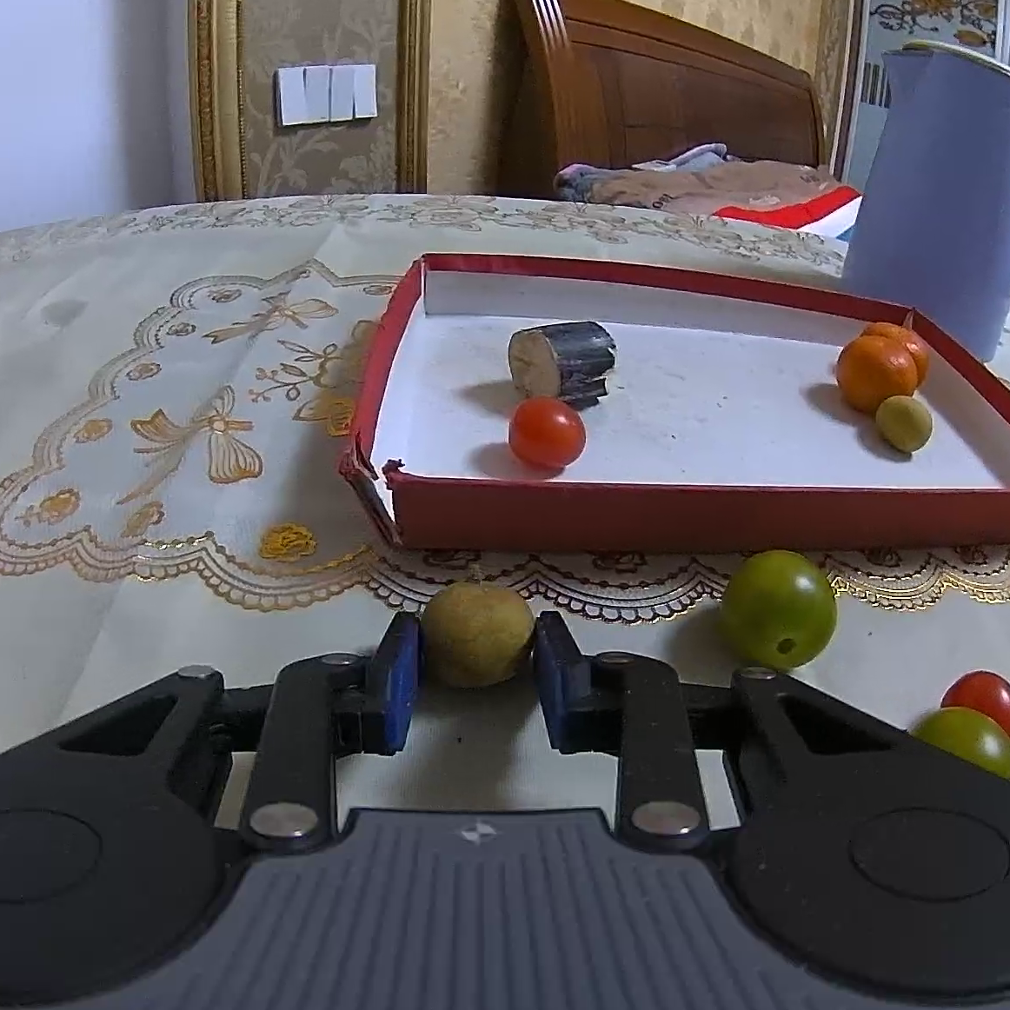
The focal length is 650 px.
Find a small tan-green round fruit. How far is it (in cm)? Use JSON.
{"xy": [476, 631], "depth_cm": 14.1}
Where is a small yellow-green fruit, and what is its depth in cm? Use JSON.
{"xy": [905, 422], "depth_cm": 25.6}
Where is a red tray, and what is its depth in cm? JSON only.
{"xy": [744, 505], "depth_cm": 18.8}
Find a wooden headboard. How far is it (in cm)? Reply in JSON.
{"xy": [657, 95], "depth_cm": 133.1}
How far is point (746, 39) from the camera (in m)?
1.696
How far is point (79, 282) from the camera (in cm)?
40.9
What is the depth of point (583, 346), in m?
0.261
